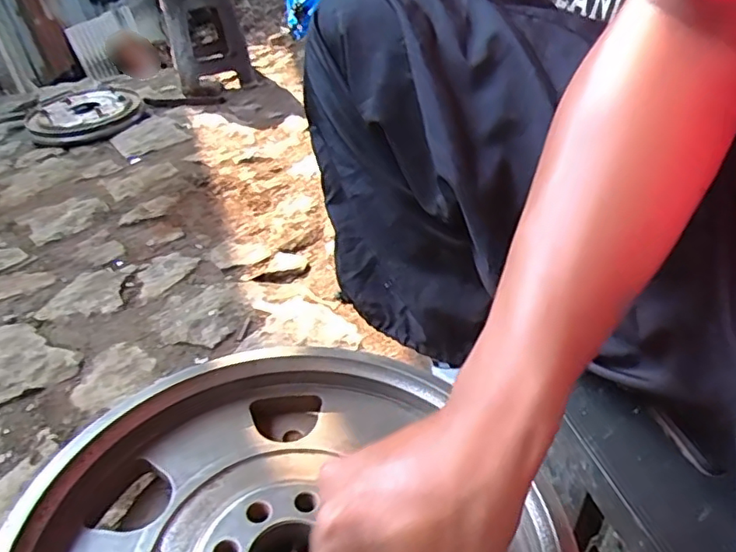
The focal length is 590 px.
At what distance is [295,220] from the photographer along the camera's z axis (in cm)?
116.1

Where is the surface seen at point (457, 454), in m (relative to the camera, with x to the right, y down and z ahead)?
(0.041, 0.081, 0.270)

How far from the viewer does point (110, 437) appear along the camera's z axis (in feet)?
1.251

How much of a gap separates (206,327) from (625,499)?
25.92 inches

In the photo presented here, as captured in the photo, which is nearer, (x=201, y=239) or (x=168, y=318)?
(x=168, y=318)

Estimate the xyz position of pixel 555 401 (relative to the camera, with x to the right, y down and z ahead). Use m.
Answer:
(0.087, 0.058, 0.274)

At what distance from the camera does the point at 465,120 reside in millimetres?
431

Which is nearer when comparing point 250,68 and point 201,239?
point 201,239

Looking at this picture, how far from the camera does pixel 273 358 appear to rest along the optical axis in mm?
442

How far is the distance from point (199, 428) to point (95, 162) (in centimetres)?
117.9

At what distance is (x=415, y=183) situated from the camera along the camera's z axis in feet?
1.571

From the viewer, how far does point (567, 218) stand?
0.983ft

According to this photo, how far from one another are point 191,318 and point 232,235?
27.2 centimetres

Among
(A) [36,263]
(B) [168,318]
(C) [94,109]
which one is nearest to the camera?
(B) [168,318]

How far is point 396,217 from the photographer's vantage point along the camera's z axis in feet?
1.715

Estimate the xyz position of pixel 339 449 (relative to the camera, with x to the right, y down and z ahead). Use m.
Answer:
(-0.020, 0.119, 0.408)

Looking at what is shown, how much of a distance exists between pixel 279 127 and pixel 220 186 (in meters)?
0.320

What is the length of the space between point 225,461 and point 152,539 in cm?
6.5

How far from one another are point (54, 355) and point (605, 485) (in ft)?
2.578

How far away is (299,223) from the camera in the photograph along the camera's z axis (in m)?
1.153

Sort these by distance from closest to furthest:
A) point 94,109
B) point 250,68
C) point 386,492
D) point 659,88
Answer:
point 386,492, point 659,88, point 94,109, point 250,68

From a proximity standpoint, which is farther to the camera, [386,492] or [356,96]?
[356,96]

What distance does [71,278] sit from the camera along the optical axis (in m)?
1.047
